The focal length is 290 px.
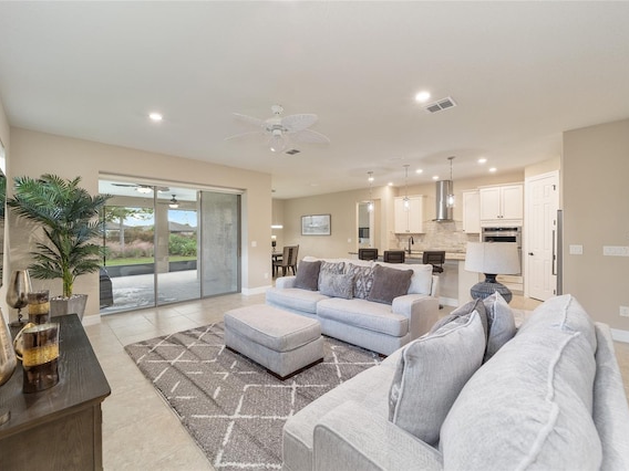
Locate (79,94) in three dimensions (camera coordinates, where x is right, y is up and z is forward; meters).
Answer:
(-2.38, 1.42, 2.90)

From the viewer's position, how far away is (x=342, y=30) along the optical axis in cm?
199

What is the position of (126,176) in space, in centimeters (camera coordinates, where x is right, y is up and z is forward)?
(-308, 97, 472)

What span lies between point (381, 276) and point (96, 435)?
9.82 feet

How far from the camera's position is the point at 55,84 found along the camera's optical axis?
2712 mm

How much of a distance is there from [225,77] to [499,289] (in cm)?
316

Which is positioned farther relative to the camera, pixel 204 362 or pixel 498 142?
pixel 498 142

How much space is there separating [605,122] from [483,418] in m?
4.80

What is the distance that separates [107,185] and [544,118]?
6.49 m

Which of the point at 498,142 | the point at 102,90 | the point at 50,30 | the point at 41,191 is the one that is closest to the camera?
the point at 50,30

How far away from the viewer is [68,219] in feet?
12.0

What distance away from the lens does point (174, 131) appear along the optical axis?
3.91m

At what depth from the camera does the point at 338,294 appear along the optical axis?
3.82 metres

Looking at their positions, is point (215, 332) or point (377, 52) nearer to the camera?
point (377, 52)

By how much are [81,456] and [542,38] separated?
3565mm

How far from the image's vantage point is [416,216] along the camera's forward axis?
26.6 ft

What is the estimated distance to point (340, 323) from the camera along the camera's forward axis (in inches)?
135

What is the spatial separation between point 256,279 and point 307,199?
5.05 m

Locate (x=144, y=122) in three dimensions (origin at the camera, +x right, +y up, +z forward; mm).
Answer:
(-2122, 1415, 3594)

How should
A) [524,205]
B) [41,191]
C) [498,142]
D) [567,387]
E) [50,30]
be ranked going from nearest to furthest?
[567,387] < [50,30] < [41,191] < [498,142] < [524,205]

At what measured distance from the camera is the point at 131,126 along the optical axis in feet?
12.3

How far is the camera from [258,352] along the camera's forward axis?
279 cm

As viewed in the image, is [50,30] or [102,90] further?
[102,90]
